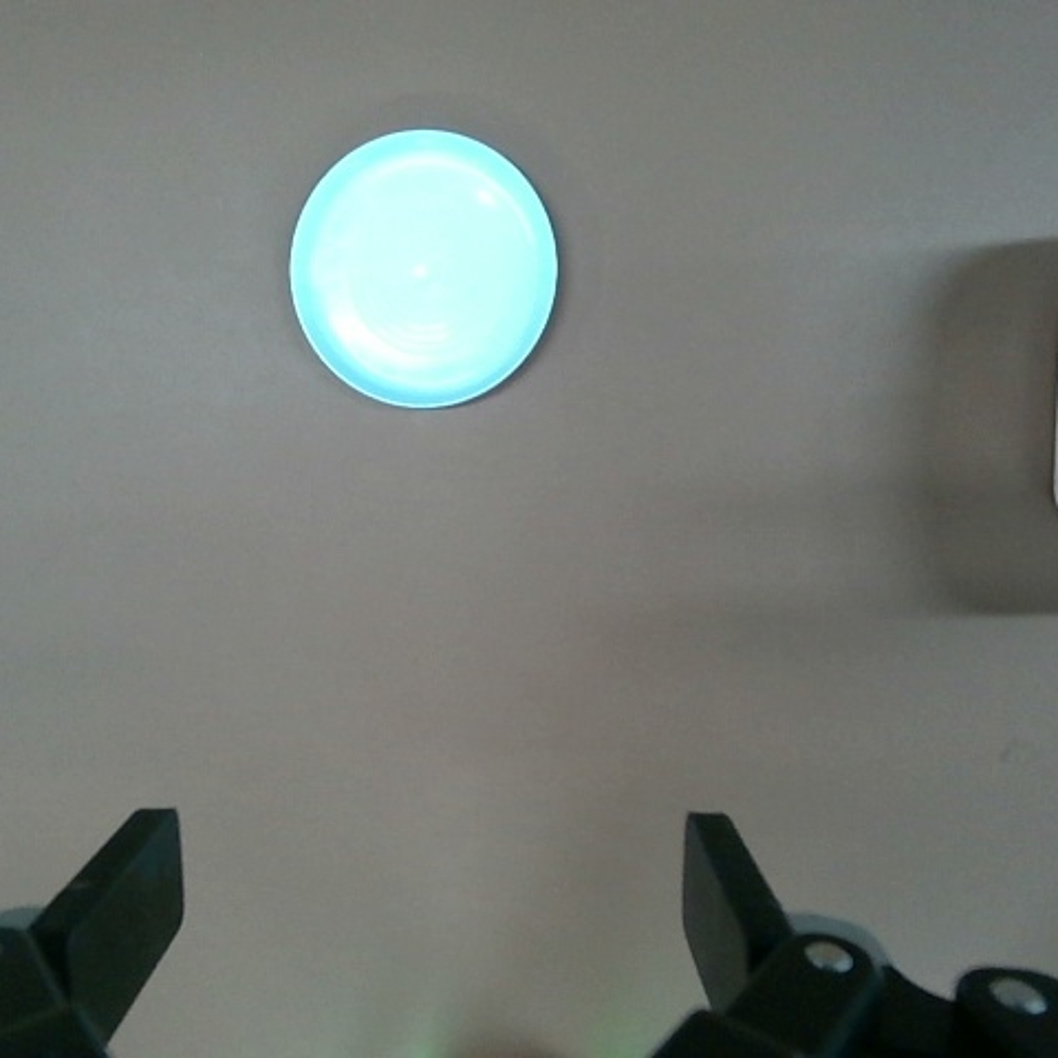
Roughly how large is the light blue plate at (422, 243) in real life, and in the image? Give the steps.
True size ≈ 18.5 cm
Edges: (424, 131), (424, 406)
Size in the image = 406 − 131 = 275 px
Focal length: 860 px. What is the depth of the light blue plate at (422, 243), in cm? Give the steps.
Distance = focal length × true size ÷ size in the image = 860 × 18.5 ÷ 275 = 57.9 cm
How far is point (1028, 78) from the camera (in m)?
0.554
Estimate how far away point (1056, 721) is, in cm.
62.0
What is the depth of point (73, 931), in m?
0.114
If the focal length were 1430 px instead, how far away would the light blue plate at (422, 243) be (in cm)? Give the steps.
Distance = focal length × true size ÷ size in the image = 1430 × 18.5 ÷ 275 = 96.2 cm
